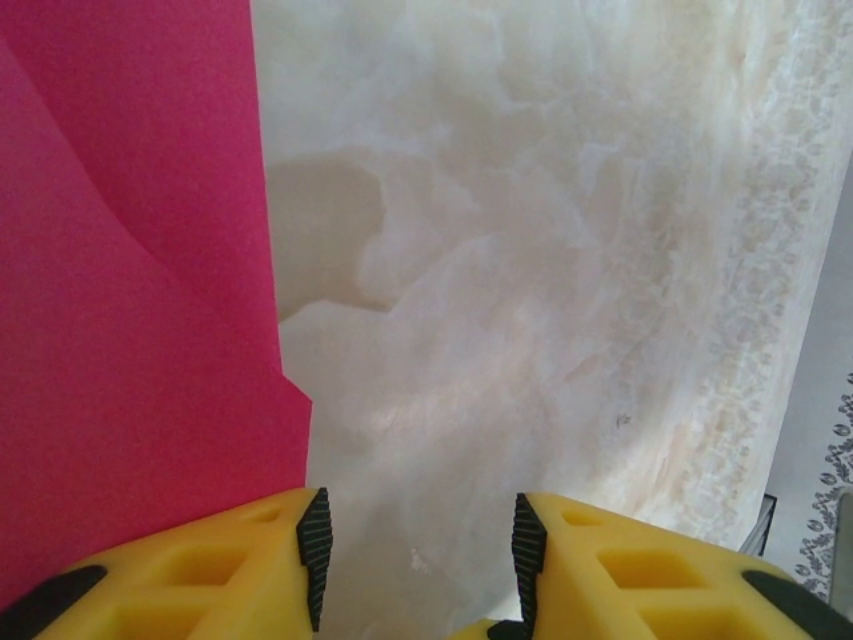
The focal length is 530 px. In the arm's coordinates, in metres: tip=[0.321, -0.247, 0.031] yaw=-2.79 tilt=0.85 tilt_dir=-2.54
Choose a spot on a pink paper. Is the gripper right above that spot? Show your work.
Pink paper: pixel (152, 416)
Going straight down, the gripper lands at: (360, 481)
Error right in the picture ~ -0.038 m
Error up in the picture ~ 0.028 m
Picture right, in the arm's axes = (cos(yaw), sin(yaw)) = (cos(-2.79), sin(-2.79)) = (-0.939, -0.344)
Picture up, in the arm's axes = (-sin(yaw), cos(yaw)) = (0.344, -0.939)
Move = error right * picture right + error up * picture up = -0.038 * (-0.939, -0.344) + 0.028 * (0.344, -0.939) = (0.045, -0.013) m
Goal = tip + move = (0.321, -0.247) + (0.045, -0.013) = (0.366, -0.260) m
Length of the move = sqrt(0.045**2 + (-0.013)**2) = 0.047 m
Lined up (within 0.02 m)? 0.047 >= 0.02, so no
